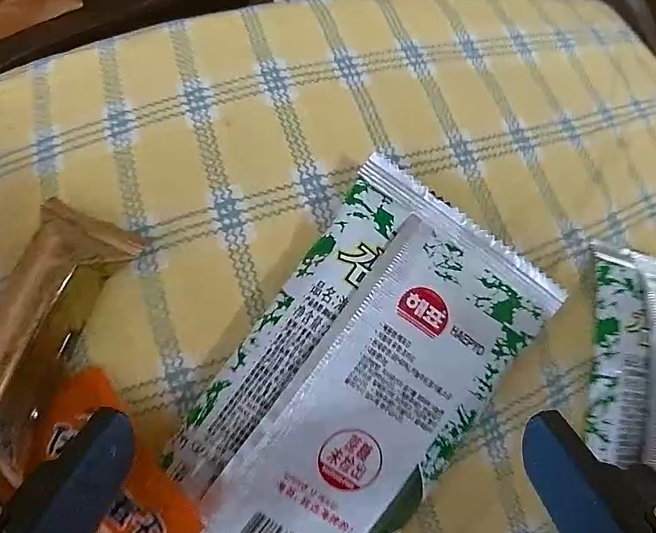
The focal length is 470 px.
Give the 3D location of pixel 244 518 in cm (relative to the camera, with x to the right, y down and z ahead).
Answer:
(-2.3, 6.8, 11.2)

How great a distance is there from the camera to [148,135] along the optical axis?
0.154 m

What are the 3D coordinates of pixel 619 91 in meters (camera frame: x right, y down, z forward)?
(0.149, -0.091, 0.196)

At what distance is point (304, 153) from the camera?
16.1 centimetres

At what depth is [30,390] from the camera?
4.49 inches

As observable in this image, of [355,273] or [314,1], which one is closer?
[355,273]

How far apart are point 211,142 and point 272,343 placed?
75 mm

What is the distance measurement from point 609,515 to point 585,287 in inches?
4.56

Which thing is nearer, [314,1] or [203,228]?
[203,228]

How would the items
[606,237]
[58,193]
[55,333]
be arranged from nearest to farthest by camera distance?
[55,333] → [58,193] → [606,237]

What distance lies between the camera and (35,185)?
0.143 meters

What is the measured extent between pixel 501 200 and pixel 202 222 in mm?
108

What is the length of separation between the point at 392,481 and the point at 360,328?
0.145ft

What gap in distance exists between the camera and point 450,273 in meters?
0.141

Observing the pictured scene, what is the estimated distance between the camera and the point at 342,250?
0.137 m

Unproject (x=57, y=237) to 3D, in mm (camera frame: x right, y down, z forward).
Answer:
(-79, -9, 121)

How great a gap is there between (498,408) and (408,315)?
50mm

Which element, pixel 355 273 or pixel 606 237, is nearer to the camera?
pixel 355 273

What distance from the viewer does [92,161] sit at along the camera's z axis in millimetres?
149

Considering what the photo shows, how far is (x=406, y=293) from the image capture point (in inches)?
5.25

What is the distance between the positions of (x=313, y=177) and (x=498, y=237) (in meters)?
0.070

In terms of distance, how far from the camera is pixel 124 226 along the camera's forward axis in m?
0.145

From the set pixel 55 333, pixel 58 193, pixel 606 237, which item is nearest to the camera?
pixel 55 333
